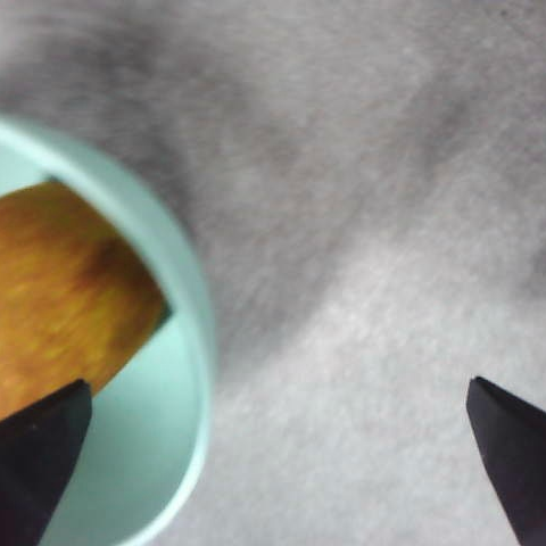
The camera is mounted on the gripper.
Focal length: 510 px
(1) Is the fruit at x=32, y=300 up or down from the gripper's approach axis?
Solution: up
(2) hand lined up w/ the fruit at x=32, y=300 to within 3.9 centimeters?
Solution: no
